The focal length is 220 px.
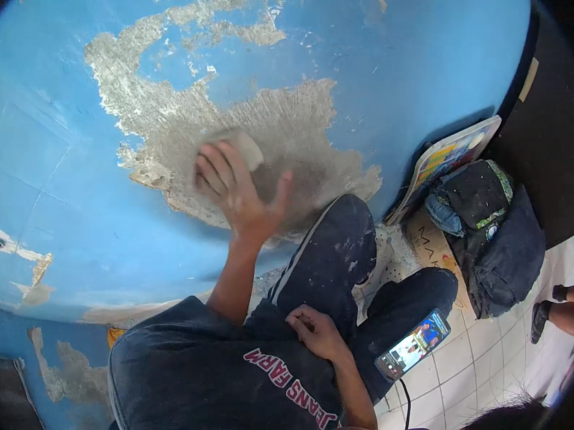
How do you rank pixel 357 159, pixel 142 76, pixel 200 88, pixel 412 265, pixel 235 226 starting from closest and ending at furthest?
pixel 142 76, pixel 200 88, pixel 235 226, pixel 357 159, pixel 412 265

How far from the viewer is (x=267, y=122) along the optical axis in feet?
0.807

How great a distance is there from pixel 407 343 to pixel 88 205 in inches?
22.74

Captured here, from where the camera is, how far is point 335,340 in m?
0.346

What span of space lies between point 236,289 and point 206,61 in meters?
0.343

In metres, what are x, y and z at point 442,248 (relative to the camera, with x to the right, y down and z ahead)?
(0.478, 0.100, 0.546)

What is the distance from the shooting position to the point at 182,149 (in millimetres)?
229

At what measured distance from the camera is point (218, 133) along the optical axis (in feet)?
0.757

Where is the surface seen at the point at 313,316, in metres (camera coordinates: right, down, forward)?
(0.053, 0.190, 0.381)

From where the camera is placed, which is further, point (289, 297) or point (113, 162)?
point (289, 297)

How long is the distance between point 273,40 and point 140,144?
0.175 metres

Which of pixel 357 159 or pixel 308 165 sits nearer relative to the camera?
pixel 308 165

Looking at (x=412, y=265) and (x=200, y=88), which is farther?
(x=412, y=265)

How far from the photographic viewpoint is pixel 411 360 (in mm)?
308

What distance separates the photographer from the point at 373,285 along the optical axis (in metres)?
0.858

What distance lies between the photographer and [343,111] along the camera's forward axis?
0.893ft

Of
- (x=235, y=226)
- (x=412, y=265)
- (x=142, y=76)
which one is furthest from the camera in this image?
(x=412, y=265)

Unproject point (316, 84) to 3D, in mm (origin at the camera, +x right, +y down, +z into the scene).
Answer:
(35, -148, 218)

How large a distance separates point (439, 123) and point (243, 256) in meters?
0.467

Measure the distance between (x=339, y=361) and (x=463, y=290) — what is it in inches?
19.68

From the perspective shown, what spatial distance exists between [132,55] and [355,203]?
463 mm

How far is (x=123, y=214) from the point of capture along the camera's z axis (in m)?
0.267

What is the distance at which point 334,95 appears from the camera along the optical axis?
0.784ft
